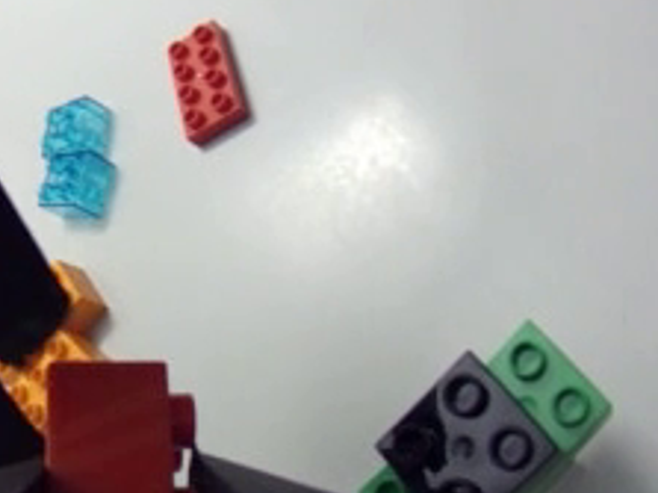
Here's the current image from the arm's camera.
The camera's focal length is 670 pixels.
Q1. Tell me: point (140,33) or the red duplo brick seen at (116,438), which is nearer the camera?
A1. For point (140,33) versus the red duplo brick seen at (116,438), closer to the camera is the red duplo brick seen at (116,438).

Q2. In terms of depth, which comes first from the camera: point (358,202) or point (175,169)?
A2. When point (358,202) and point (175,169) are compared by distance to the camera, the closer is point (358,202).

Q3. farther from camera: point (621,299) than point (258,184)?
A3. No.

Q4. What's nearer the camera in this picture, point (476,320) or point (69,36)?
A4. Looking at point (476,320) and point (69,36), the camera sits closer to point (476,320).

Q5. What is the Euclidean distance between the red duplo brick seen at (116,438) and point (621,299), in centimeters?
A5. Going straight from the red duplo brick seen at (116,438) to point (621,299) covers 16.9 centimeters.

